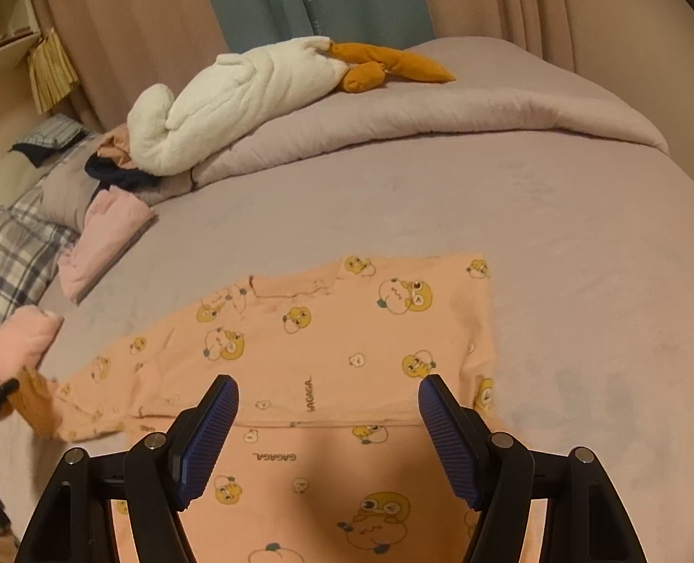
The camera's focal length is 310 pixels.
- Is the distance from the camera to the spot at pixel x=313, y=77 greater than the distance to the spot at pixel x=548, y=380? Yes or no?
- Yes
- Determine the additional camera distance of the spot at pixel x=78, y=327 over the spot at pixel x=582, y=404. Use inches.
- 8.6 inches
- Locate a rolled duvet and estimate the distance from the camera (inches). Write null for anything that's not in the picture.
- x=432, y=116, 18.5 inches
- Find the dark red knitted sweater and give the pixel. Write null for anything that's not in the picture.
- null
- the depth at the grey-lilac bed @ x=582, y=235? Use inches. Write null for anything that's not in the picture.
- 10.8 inches
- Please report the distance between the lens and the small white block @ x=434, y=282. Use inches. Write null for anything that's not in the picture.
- null
